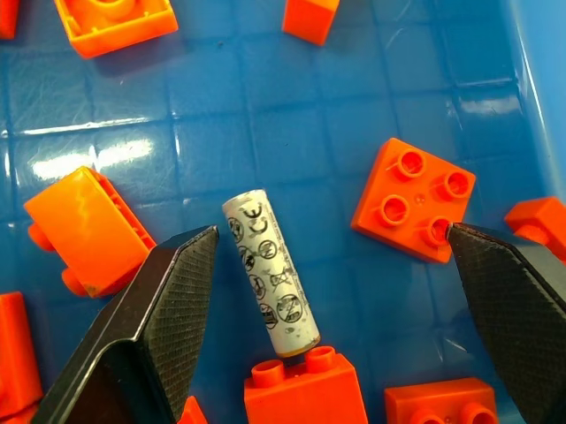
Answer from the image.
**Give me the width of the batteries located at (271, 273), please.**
1.4 cm.

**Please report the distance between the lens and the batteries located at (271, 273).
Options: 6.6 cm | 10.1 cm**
10.1 cm

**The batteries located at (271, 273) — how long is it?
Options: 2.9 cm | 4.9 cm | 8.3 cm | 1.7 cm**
4.9 cm

